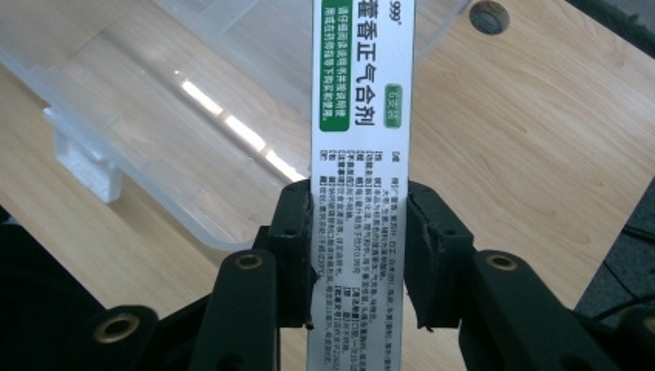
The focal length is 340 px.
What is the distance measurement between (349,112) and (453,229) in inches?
1.66

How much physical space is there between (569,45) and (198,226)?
1.508ft

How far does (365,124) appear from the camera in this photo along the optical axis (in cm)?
9.5

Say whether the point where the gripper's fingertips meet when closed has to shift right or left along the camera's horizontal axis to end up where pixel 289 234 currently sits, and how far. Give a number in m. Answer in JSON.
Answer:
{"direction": "left", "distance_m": 0.017}

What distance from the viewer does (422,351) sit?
31.3cm

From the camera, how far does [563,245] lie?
1.122 ft

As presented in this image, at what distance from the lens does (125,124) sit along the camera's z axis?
0.353m

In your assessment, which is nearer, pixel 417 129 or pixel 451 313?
pixel 451 313

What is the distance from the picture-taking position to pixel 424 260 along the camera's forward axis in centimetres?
8.2

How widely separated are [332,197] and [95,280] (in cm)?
32.4

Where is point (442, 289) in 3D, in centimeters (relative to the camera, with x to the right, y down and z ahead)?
(2.7, 2.4, 7.7)

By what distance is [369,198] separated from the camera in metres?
0.096

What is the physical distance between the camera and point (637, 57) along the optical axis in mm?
399

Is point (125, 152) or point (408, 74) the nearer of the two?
point (408, 74)

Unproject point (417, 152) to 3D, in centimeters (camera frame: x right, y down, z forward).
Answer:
(9.8, -3.5, 36.0)

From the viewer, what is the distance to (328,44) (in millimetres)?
94

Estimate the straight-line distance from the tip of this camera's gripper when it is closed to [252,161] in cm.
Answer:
25.3

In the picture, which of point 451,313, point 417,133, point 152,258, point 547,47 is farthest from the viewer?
point 547,47

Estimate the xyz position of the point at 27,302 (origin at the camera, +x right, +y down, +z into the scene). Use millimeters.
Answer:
(-317, 124, 353)

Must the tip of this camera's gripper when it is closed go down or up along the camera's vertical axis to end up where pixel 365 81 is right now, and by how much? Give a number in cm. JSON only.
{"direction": "up", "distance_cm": 3.6}

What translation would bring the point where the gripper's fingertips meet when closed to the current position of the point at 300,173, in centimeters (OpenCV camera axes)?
(-3.6, -1.8, 23.5)

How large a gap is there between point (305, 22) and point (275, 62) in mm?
63

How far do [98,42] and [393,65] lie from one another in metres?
0.414

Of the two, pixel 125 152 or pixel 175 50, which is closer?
pixel 125 152

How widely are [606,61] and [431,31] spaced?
0.211 meters

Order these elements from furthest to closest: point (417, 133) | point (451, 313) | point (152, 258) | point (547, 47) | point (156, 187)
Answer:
point (547, 47), point (417, 133), point (152, 258), point (156, 187), point (451, 313)

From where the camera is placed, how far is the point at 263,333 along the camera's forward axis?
5.2 centimetres
